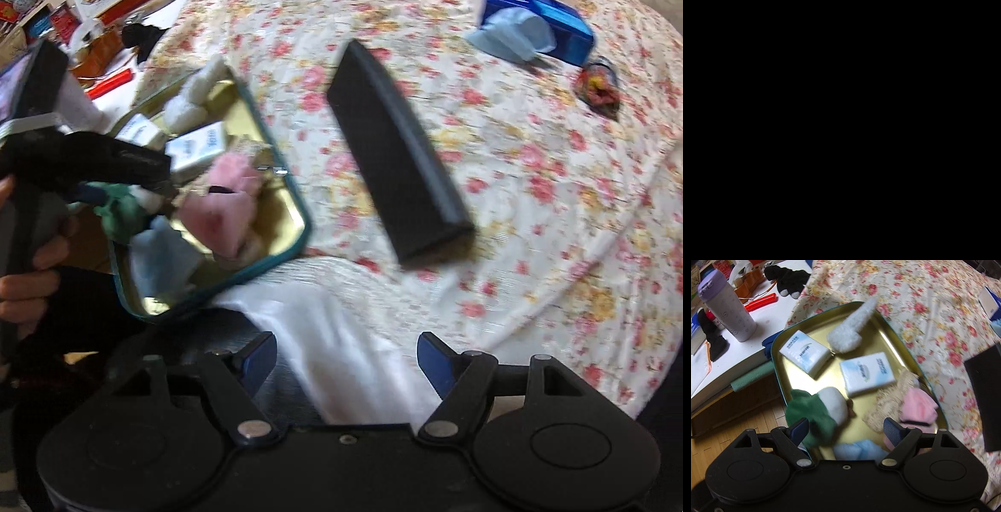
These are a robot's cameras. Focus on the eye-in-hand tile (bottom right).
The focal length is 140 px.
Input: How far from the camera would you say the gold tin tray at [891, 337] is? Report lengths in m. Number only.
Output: 0.232
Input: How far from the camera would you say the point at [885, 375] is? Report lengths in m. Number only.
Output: 0.198
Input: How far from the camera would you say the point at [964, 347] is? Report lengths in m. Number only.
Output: 0.168
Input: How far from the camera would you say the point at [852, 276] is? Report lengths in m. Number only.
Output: 0.252
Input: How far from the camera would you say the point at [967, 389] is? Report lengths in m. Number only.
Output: 0.161
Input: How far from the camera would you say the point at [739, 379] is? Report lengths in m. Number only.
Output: 0.279
